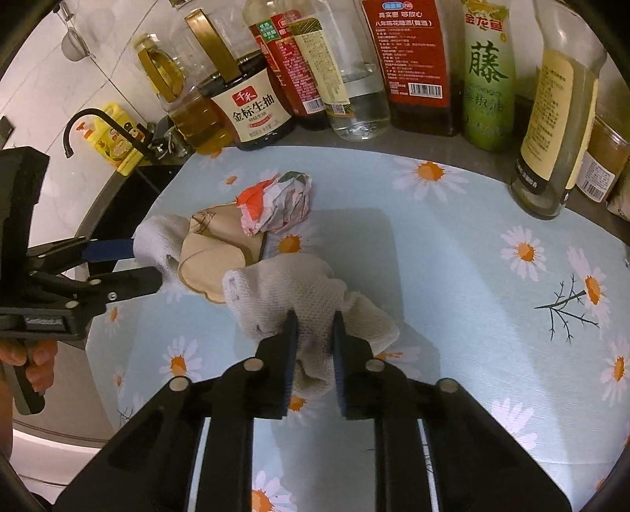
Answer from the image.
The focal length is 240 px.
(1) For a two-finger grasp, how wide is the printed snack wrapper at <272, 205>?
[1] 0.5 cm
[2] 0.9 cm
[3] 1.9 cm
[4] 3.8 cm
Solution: [4] 3.8 cm
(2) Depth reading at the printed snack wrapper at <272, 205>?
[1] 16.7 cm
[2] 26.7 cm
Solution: [1] 16.7 cm
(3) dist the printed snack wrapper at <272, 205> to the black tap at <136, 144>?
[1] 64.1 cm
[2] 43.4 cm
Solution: [1] 64.1 cm
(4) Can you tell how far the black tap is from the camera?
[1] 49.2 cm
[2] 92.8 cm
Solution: [1] 49.2 cm
